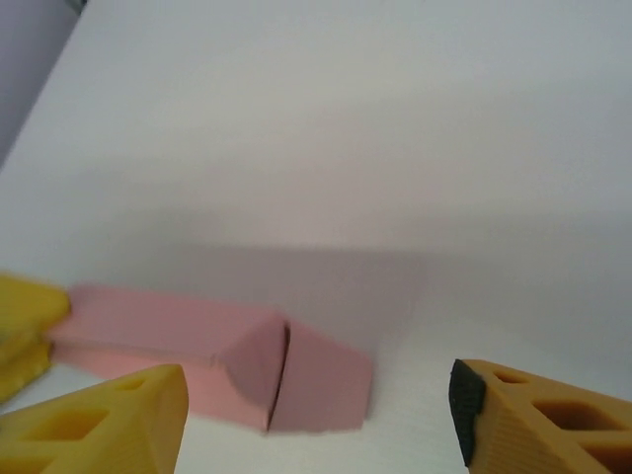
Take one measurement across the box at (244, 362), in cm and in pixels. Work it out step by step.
Real size ~ 16.1 cm
Edge pixels: (68, 315), (370, 397)
Apparent size = sqrt((370 - 68)**2 + (397 - 315)**2) = 313 px
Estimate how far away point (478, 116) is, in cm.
27.3
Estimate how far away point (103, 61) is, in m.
0.527
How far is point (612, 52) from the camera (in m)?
0.253
